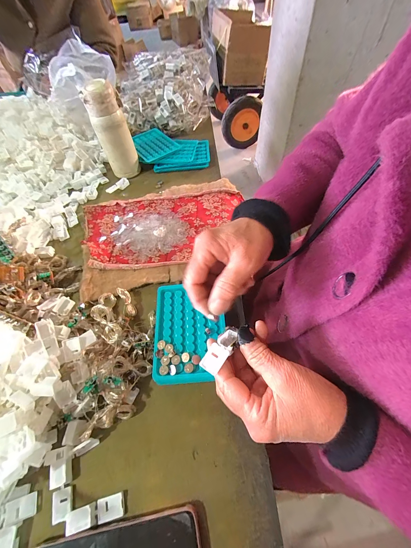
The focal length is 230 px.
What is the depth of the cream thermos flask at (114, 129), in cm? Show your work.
Opposite edges: (92, 81), (131, 178)
Physical size ≈ 22.0 cm
Apparent size = sqrt((131 - 92)^2 + (178 - 81)^2) = 105 px
Distance from the camera = focal length * physical size / apparent size = 230 * 22.0 / 105 = 48.2 cm
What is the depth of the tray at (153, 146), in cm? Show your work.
Opposite edges: (139, 159), (178, 144)
Physical size ≈ 10.5 cm
Apparent size = sqrt((178 - 139)^2 + (159 - 144)^2) = 42 px
Distance from the camera = focal length * physical size / apparent size = 230 * 10.5 / 42 = 57.5 cm
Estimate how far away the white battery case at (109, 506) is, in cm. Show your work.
Opposite edges: (122, 491), (98, 524)
Physical size ≈ 4.3 cm
Apparent size = sqrt((122 - 98)^2 + (524 - 491)^2) = 41 px
Distance from the camera = focal length * physical size / apparent size = 230 * 4.3 / 41 = 24.1 cm
